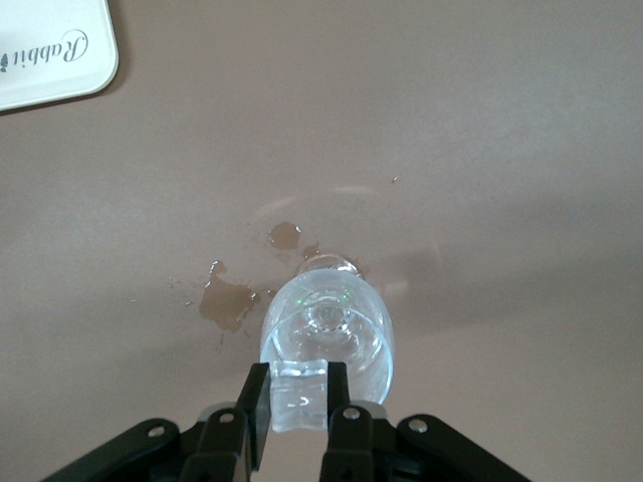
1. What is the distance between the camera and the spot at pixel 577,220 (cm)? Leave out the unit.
36.8
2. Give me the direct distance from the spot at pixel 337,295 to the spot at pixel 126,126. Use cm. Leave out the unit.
30.8
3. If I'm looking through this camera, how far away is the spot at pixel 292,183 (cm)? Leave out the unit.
37.3
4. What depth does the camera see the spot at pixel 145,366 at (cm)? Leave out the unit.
39.2
